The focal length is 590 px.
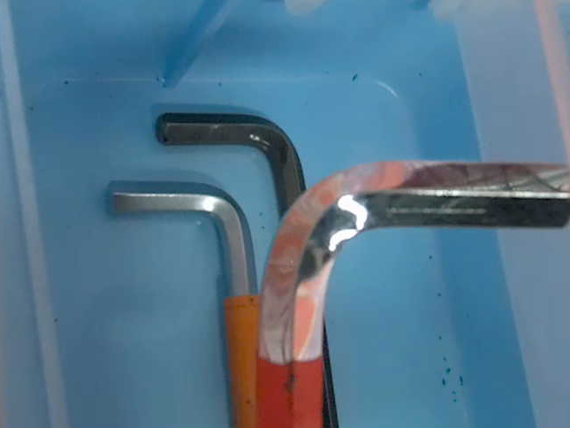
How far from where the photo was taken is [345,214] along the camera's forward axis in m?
0.093

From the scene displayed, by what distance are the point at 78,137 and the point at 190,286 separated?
5.0 centimetres

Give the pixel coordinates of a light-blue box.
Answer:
(78, 267)

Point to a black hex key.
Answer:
[244, 134]

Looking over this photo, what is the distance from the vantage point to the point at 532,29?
0.389ft

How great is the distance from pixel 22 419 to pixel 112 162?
9.3cm

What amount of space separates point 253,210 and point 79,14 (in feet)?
0.245

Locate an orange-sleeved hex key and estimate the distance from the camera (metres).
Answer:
(188, 201), 0.171 metres

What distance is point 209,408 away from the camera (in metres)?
0.168

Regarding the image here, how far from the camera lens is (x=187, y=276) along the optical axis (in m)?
0.172

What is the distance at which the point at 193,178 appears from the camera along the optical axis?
178 millimetres

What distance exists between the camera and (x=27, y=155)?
9.1 cm

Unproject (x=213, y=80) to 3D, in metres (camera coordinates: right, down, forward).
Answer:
(-0.022, -0.038, 0.185)

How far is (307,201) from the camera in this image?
9.4 centimetres

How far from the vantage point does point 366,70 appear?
21.1 centimetres

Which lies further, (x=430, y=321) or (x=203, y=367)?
(x=430, y=321)

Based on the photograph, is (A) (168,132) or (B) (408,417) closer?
(A) (168,132)

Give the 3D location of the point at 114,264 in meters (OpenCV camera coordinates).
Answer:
(-0.047, 0.013, 0.162)

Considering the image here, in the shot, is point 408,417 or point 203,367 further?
point 408,417

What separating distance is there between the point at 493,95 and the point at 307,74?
8.6 cm
